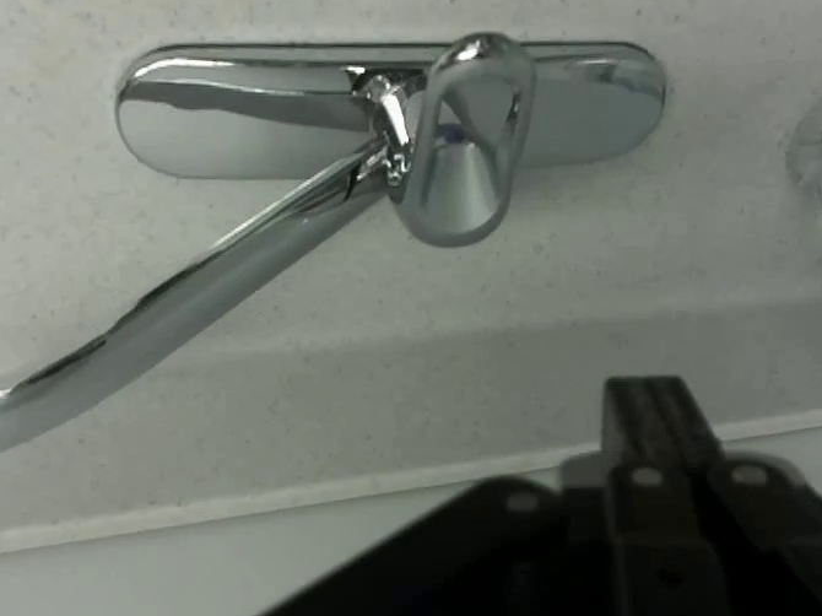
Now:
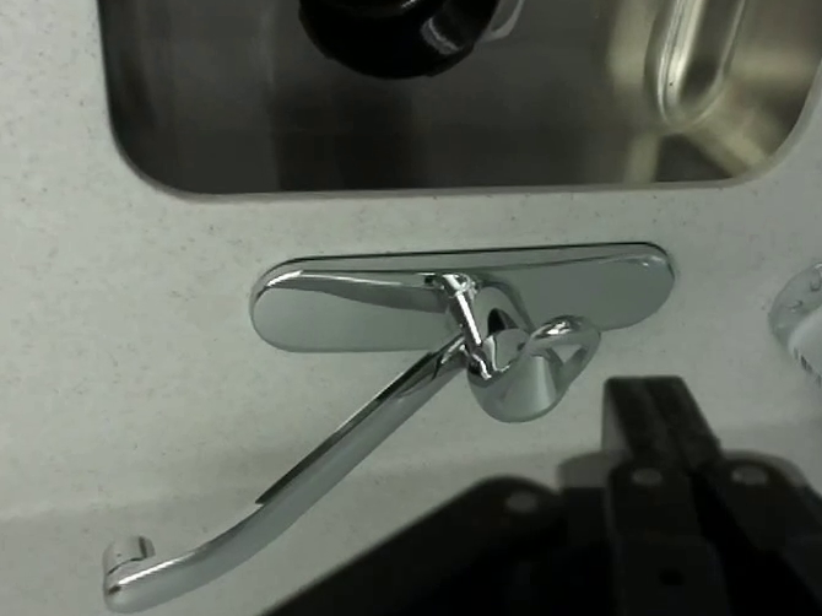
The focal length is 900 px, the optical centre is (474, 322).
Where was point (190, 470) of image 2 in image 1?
[73, 339]
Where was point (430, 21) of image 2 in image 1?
out of view
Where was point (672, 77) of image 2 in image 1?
out of view
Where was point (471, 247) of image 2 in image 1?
[401, 39]
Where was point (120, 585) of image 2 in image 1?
out of view
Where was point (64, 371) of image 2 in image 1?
out of view
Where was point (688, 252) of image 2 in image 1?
[683, 60]
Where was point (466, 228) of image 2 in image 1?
[393, 12]
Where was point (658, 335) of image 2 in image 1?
[648, 176]
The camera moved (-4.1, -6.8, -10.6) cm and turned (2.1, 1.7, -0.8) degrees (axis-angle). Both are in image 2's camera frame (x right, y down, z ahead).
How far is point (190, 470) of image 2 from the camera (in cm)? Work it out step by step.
Same point in image 1: (73, 339)
Lens distortion: small
With the camera's turn undone = (73, 339) rotated by (-2.1, -1.7, 0.8) degrees = (40, 367)
Disparity in x = 40 − 190 = -150 px
Pixels from centre = 40 − 474 = -434 px
Depth = (focal length × move right − pixels from centre × move ahead) / disparity = (900 × (-4.1) − (-434) × (-10.6)) / (-150) = (-3690 − 4600.4) / (-150) = -8290.4 / (-150) = 55.3 cm
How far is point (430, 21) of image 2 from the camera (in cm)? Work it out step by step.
Same point in image 1: out of view, so can't triangulate
Estimated depth ≈ 54.4 cm
